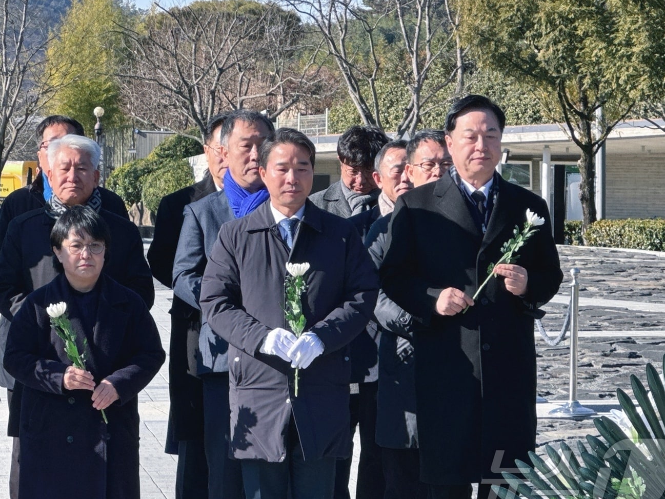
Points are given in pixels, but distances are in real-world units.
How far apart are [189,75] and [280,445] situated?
4918cm

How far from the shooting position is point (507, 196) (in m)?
7.72

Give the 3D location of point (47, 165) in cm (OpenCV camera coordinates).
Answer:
(-133, -39, 908)

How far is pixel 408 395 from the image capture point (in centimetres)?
815

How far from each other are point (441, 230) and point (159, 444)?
18.5 feet

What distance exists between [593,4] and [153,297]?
127ft

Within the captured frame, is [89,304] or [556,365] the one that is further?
[556,365]

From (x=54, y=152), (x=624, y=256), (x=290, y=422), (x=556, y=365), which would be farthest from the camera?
(x=624, y=256)

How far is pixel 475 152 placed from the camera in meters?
7.55

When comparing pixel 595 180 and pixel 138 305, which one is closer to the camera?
pixel 138 305

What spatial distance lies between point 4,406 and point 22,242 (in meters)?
6.36

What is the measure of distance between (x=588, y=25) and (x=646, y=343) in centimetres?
2470

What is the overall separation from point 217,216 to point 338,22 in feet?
107

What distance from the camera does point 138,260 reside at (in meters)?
8.72

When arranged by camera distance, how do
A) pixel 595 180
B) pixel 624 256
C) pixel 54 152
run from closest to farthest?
pixel 54 152, pixel 624 256, pixel 595 180

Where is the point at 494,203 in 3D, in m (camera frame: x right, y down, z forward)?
(0.64, -0.18, 7.66)

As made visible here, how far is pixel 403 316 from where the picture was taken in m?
7.94

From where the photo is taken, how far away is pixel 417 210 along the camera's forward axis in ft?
25.5

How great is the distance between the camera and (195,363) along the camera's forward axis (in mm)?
8799

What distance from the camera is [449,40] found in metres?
47.1

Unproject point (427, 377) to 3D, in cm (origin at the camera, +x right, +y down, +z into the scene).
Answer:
(37, 50, 761)

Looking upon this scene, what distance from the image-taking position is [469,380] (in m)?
7.49
